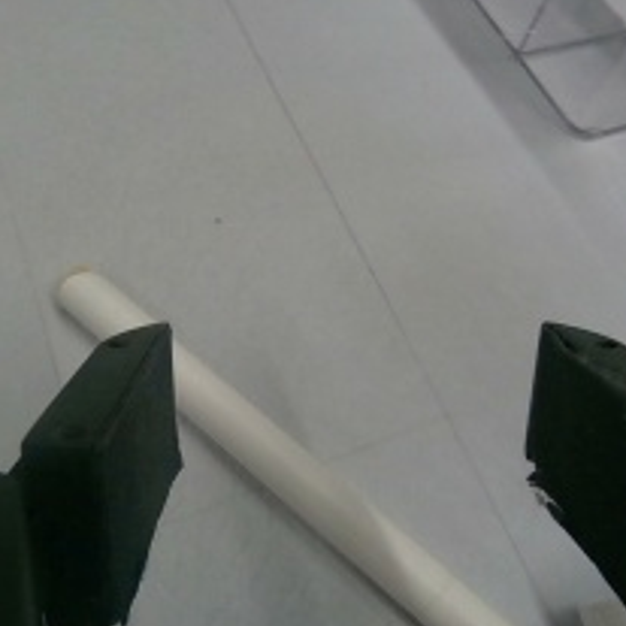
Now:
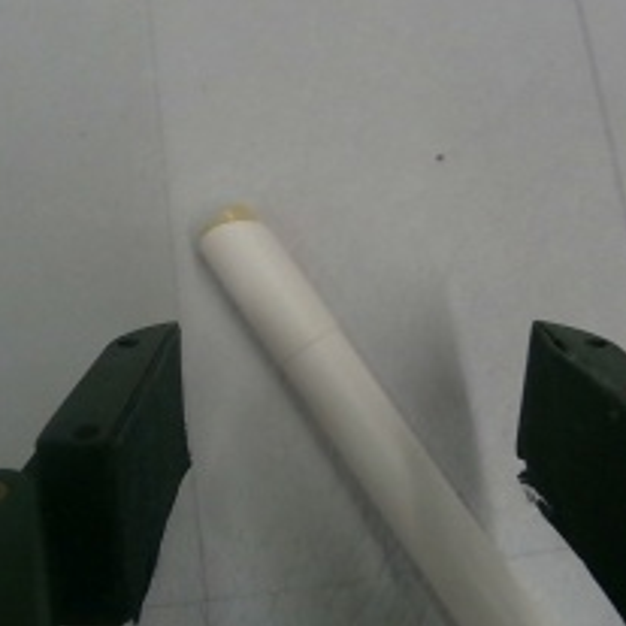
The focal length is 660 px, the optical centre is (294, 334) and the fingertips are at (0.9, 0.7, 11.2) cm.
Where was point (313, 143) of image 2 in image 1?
[128, 225]
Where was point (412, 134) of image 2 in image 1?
[197, 210]
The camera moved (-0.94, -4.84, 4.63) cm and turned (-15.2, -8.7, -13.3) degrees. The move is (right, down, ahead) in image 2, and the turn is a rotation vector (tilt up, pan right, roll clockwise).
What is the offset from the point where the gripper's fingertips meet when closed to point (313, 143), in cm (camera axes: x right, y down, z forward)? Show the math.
In image 1: (128, 225)
Lens distortion: small
Without the rotation = (128, 225) rotated by (15.2, 8.7, 13.3) degrees = (273, 11)
Parallax in y = 11 - 143 = -132 px
Pixels from centre = 11 - 334 = -323 px
Depth = (focal length · move down - pixels from centre · move ahead) / parallax = (660 · (-4.84) - (-323) · 4.63) / (-132) = (-3194.4 - (-1495.49)) / (-132) = -1698.91 / (-132) = 12.9 cm
Right of the camera = (x - centre x) · depth / focal length = (313 - 294) · 12.9 / 660 = 0.4 cm
Down from the camera = (y - centre y) · depth / focal length = (143 - 334) · 12.9 / 660 = -3.7 cm
From the fingertips = (right, down, depth) - fingertips = (0.4, -3.7, 12.9) - (0.9, 0.7, 11.2) = (-0.5, -4.4, 1.7) cm
Is that point where the fingertips would close? no
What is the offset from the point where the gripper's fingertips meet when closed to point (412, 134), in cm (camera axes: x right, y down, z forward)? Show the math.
In image 1: (197, 210)
Lens distortion: small
Without the rotation = (197, 210) rotated by (15.2, 8.7, 13.3) degrees = (349, 8)
Parallax in y = 8 - 134 = -126 px
Pixels from centre = 8 - 334 = -326 px
Depth = (focal length · move down - pixels from centre · move ahead) / parallax = (660 · (-4.84) - (-326) · 4.63) / (-126) = (-3194.4 - (-1509.38)) / (-126) = -1685.02 / (-126) = 13.4 cm
Right of the camera = (x - centre x) · depth / focal length = (412 - 294) · 13.4 / 660 = 2.4 cm
Down from the camera = (y - centre y) · depth / focal length = (134 - 334) · 13.4 / 660 = -4.1 cm
From the fingertips = (right, down, depth) - fingertips = (2.4, -4.1, 13.4) - (0.9, 0.7, 11.2) = (1.5, -4.8, 2.2) cm
Is that point where the fingertips would close? no
